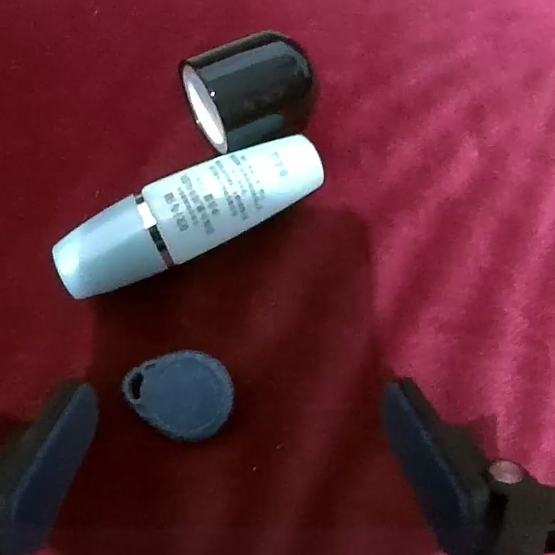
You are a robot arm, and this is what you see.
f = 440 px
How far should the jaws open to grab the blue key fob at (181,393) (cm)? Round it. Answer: 3 centimetres.
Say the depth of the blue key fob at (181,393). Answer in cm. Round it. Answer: 12 centimetres.
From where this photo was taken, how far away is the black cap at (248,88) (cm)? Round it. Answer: 13 centimetres.
